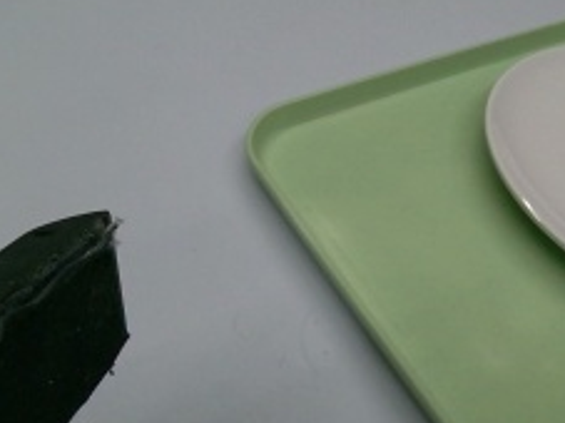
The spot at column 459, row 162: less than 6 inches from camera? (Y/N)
N
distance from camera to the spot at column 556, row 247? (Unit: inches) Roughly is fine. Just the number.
9
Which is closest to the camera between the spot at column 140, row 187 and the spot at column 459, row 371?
spot at column 459, row 371
